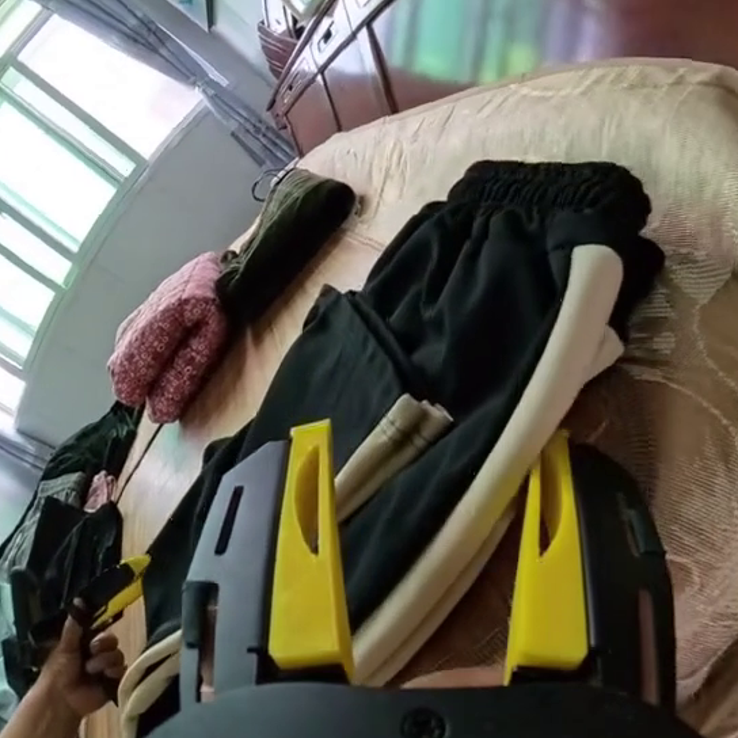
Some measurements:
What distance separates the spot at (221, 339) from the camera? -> 58.6 cm.
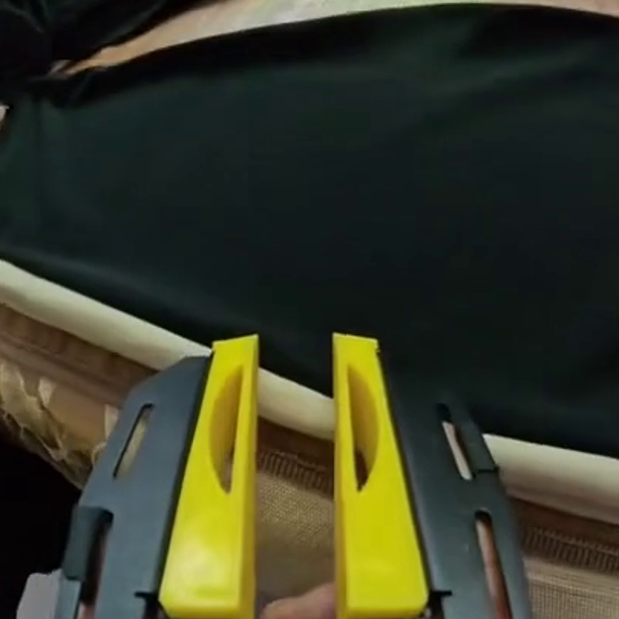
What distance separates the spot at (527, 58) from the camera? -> 20.4 cm.
